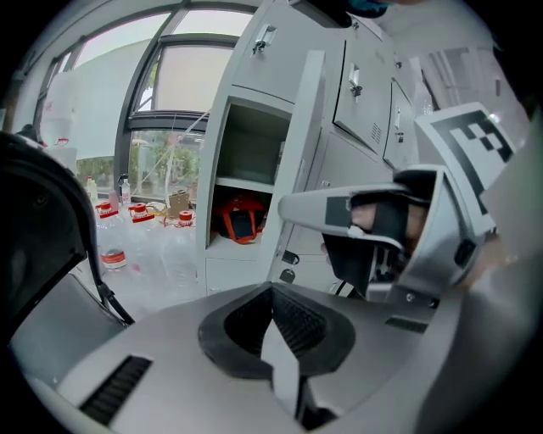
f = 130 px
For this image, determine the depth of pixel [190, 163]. The range from the camera to pixel [190, 163] is 88.5 cm.
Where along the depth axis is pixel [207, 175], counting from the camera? The distance between the lens and pixel [207, 175] is 28.7 cm.
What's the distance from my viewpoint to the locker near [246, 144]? In camera coordinates, the locker near [246, 144] has a depth of 57.6 cm.
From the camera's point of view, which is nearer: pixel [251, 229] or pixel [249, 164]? Looking at pixel [251, 229] and pixel [249, 164], the camera sits closer to pixel [251, 229].
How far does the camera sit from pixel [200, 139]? Pixel [200, 139] has a depth from the camera of 82.5 cm.
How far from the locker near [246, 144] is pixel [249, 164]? The Euclidean distance from pixel [249, 164] to the locker near [246, 144] measures 10.3 cm.
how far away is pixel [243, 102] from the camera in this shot Pixel [243, 102] sits 24.3 cm from the camera.
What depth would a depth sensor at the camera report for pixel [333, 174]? The camera is separated from pixel [333, 174] by 37.3 cm.
